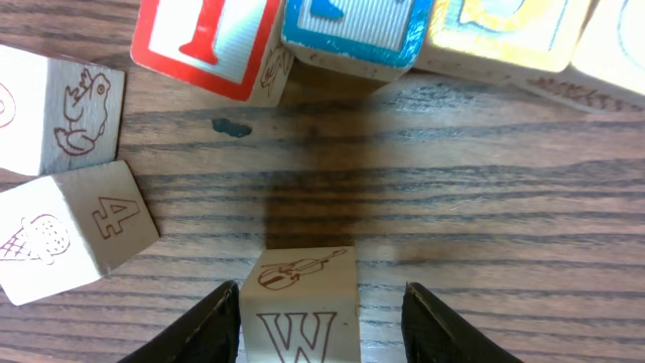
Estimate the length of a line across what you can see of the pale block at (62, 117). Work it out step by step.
Real size ≈ 3.0 cm
Edges: (62, 55), (62, 170)
Apparent size = 170 - 55 = 115 px
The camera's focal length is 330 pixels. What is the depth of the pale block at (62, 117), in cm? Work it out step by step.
Depth = focal length × real size / apparent size = 330 × 3.0 / 115 = 8.6 cm
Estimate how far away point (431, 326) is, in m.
0.071
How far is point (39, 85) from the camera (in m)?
0.079
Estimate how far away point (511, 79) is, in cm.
8.2
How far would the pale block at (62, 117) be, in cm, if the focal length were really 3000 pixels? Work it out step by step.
Depth = focal length × real size / apparent size = 3000 × 3.0 / 115 = 78.3 cm
